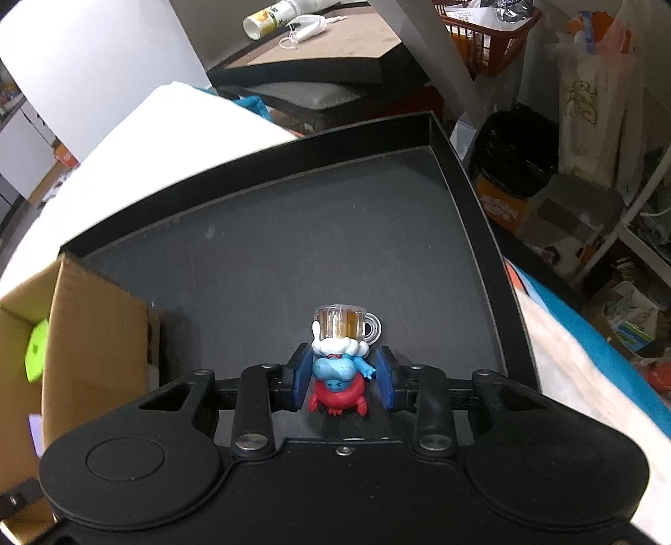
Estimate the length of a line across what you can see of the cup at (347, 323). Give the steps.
Real size ≈ 1.4 cm
Edges: (346, 337), (349, 305)
Size in the image = √((349 - 346)² + (337 - 305)²) = 32 px
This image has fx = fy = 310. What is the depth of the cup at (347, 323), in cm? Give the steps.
Distance = focal length × real size / size in the image = 310 × 1.4 / 32 = 13.6 cm
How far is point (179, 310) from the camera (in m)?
0.204
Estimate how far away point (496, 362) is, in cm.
15.1
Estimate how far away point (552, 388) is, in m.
0.133
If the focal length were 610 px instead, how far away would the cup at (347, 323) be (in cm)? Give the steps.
Distance = focal length × real size / size in the image = 610 × 1.4 / 32 = 26.7 cm
